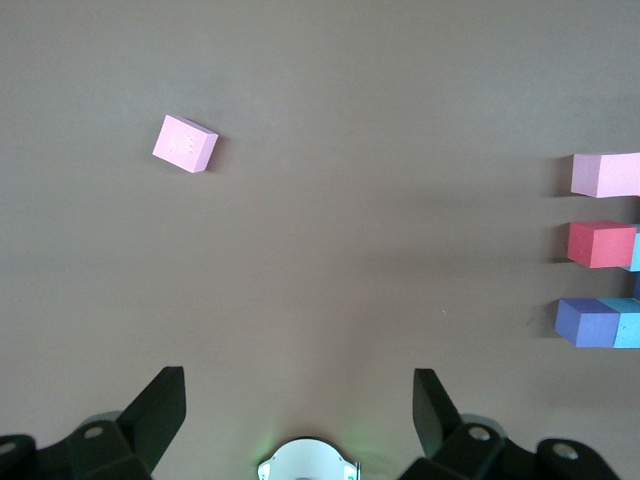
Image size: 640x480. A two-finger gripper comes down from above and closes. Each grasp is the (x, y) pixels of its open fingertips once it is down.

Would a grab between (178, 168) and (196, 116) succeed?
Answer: Yes

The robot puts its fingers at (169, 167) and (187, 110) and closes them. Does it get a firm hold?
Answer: Yes

